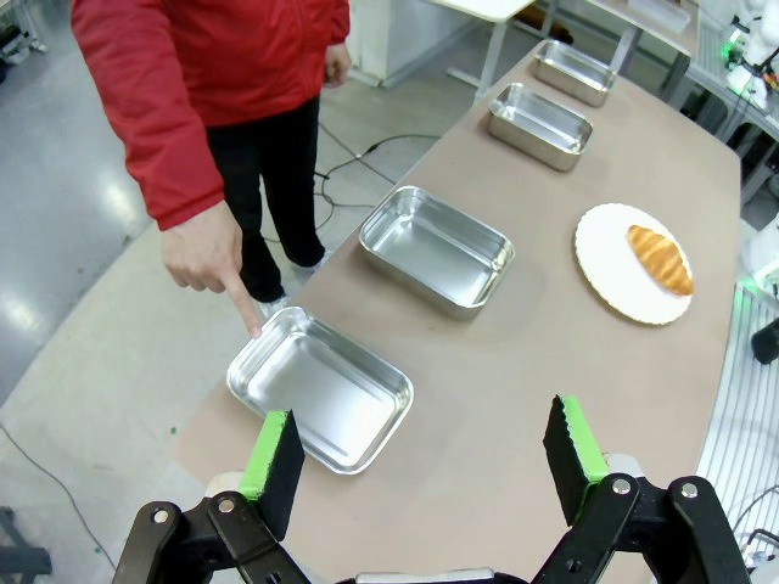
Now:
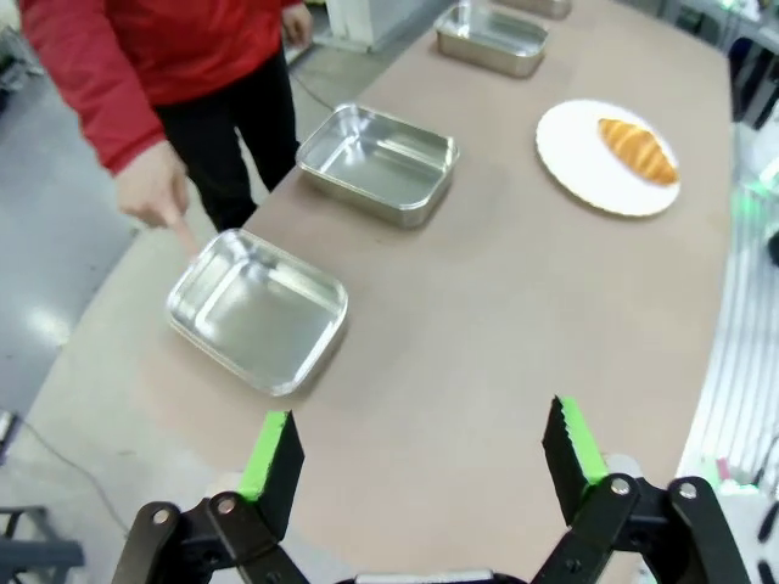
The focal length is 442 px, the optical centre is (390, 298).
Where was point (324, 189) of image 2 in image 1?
[383, 270]
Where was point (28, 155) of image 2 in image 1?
[23, 137]
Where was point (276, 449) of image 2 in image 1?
on the gripper
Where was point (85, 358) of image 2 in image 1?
[65, 363]
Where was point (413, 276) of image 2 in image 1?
[462, 368]
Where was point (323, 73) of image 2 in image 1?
[331, 102]
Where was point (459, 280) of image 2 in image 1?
[503, 375]
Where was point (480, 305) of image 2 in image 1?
[519, 400]
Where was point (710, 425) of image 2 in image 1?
hidden
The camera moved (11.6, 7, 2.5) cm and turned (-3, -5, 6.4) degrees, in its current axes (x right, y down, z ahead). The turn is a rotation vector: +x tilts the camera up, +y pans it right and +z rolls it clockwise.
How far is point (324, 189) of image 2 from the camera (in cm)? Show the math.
In image 1: (383, 270)
Lens distortion: small
With the camera's turn undone = (383, 270) rotated by (3, 5, -6.4) degrees = (417, 245)
Shift in x = 417 - 324 = 93 px
Pixels from centre = 417 - 390 = 27 px
Depth = (focal length * move right - pixels from centre * move ahead) / shift = (442 * 11.6 - 27 * 2.5) / 93 = (5127.2 - 67.5) / 93 = 5059.7 / 93 = 54.4 cm
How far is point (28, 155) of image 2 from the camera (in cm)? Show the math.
In image 1: (23, 137)
Lens distortion: too large to triangulate
Depth by eye ≈ 203.0 cm
